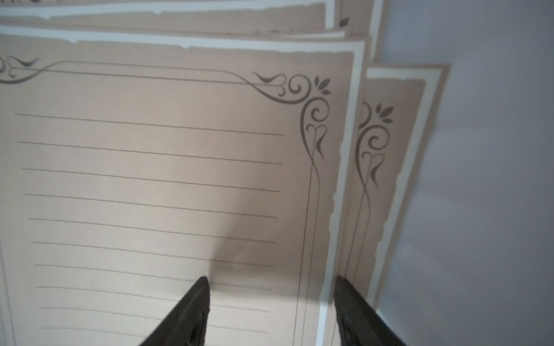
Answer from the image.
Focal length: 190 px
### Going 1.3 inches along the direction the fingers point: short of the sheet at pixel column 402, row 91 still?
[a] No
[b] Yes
a

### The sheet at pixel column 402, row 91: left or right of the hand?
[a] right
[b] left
a

